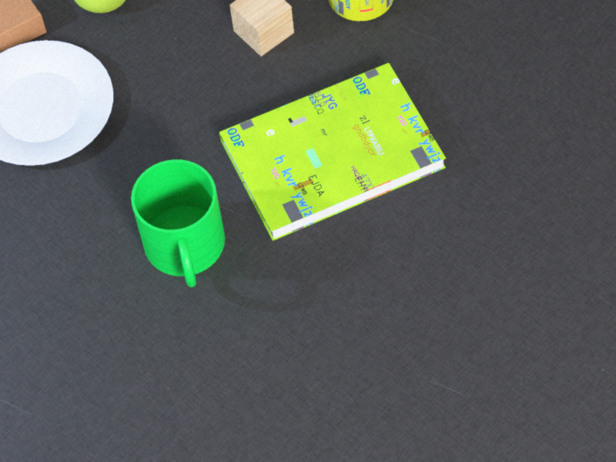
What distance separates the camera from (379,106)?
191.4 cm

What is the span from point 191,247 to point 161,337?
10.0 centimetres

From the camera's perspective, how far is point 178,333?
5.936ft

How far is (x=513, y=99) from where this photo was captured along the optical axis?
6.341ft

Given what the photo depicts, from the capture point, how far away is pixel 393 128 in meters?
1.899

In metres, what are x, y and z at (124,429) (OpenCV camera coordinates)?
(-0.186, 0.200, 1.758)

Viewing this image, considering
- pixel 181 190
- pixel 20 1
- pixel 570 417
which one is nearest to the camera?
pixel 570 417

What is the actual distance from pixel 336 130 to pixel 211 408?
1.134 feet

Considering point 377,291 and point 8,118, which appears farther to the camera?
point 8,118

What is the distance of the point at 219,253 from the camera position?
6.065ft

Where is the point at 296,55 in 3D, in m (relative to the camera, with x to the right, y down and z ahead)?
(-0.013, -0.199, 1.979)

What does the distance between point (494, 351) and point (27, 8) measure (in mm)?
670

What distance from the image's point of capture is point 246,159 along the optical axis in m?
1.889

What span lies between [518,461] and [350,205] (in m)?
0.340

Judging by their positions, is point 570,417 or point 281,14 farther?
point 281,14

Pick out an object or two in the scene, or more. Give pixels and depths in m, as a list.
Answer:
- plate (50, 102): 1.961 m
- cube (262, 22): 1.944 m

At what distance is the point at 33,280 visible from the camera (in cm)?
185.1

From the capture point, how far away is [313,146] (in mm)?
1892
